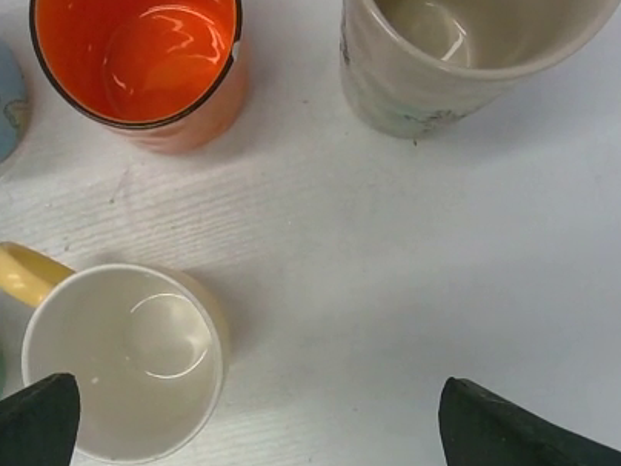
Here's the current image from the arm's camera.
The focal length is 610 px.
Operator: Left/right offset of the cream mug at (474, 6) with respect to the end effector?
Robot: 10.4 cm right
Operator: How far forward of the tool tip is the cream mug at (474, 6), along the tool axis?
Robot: Roughly 22.5 cm
